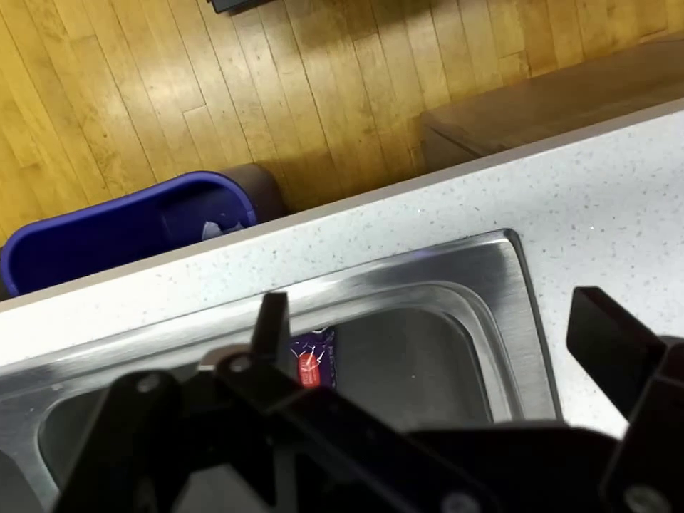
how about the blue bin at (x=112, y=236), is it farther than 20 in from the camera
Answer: yes
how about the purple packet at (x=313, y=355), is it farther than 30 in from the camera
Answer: no
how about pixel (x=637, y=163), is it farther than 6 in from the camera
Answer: yes
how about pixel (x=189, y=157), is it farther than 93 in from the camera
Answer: no
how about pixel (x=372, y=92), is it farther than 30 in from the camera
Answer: yes
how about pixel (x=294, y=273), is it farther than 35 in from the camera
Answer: no
